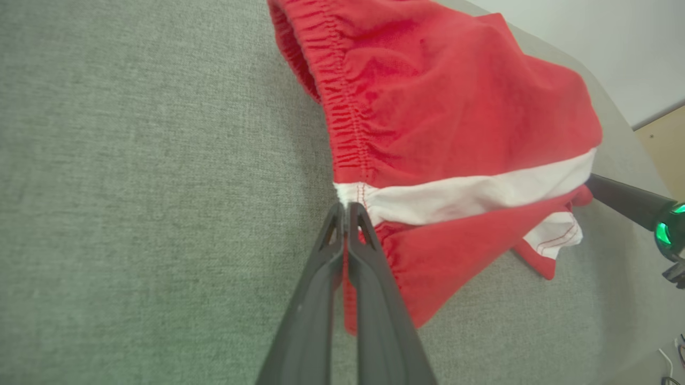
Prompt: please estimate depth for the garment @ [438, 118]
Options: 12 cm | 6 cm
Response: 12 cm

Prompt: Camera-wise, the point at [342, 73] or the point at [547, 79], which is closer?
Options: the point at [547, 79] | the point at [342, 73]
Response: the point at [342, 73]

Prompt: Tell me how far into the scene the point at [99, 249] sits, measured from the camera.
Options: 4 cm | 6 cm | 10 cm | 2 cm
Response: 10 cm

Prompt: For this image, determine the depth of the point at [569, 124].
Options: 14 cm | 8 cm | 25 cm | 45 cm
Response: 14 cm

Prompt: What's the straight distance from the point at [263, 224] over to the garment @ [438, 118]?
Options: 6 cm | 10 cm
Response: 10 cm

Prompt: Let me know the depth of the point at [280, 287].
Options: 12 cm | 4 cm | 6 cm | 8 cm
Response: 12 cm

Prompt: The point at [263, 224] — depth?
Options: 8 cm | 12 cm
Response: 12 cm

